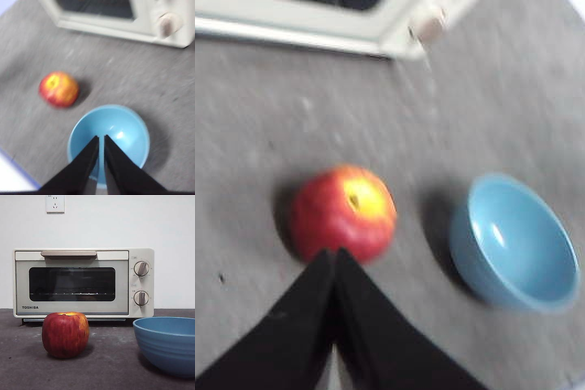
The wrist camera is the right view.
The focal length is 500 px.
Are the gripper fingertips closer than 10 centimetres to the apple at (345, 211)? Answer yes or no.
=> No
